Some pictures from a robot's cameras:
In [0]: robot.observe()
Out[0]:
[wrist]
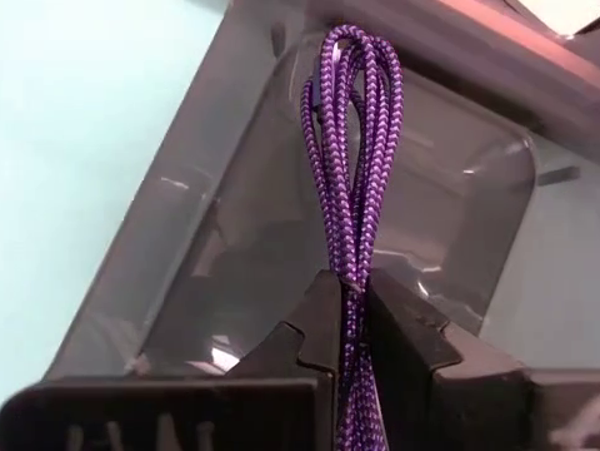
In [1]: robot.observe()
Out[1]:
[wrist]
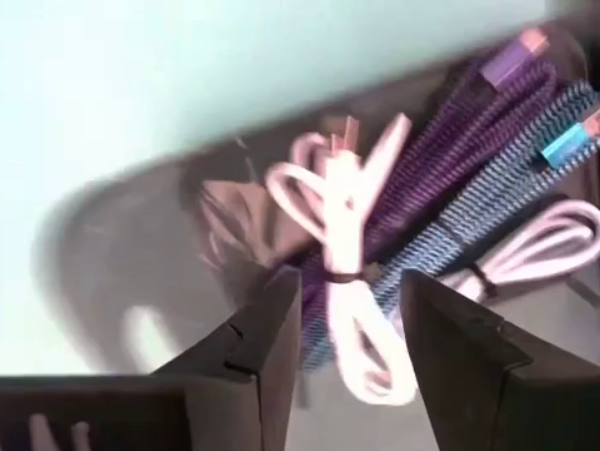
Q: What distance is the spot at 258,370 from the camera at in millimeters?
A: 61 millimetres
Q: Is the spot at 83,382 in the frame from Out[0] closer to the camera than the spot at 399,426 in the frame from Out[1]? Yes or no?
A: yes
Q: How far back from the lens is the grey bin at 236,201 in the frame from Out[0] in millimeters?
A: 157 millimetres
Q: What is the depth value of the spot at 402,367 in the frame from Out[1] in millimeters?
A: 161 millimetres
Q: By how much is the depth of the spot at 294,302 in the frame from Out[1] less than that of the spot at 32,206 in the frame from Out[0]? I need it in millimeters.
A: 66 millimetres
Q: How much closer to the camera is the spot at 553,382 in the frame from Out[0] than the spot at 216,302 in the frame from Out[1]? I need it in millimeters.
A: 152 millimetres
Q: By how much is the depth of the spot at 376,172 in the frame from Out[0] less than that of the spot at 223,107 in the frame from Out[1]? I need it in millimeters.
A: 53 millimetres
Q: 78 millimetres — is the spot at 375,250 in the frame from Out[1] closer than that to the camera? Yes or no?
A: no
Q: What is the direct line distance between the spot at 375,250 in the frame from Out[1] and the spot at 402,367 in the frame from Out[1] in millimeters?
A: 48 millimetres
